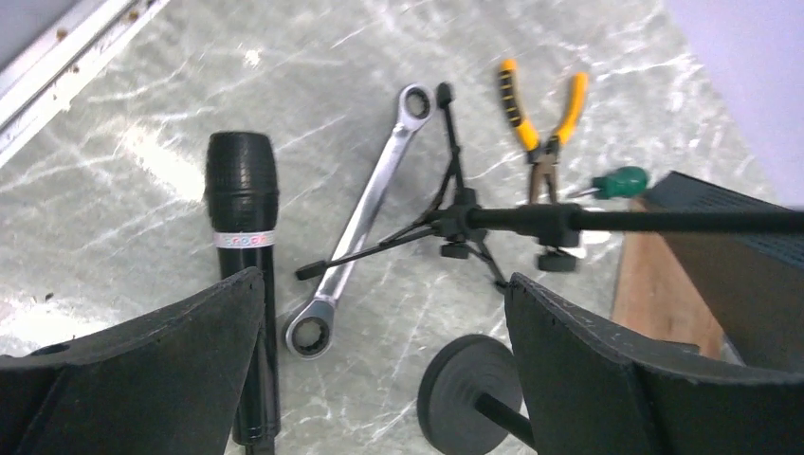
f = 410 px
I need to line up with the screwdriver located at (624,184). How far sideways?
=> Right by 239 millimeters.
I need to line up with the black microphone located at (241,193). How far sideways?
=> Left by 91 millimeters.
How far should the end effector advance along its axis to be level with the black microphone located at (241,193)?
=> 91 millimeters.
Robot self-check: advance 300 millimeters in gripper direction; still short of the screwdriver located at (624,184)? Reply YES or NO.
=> NO.
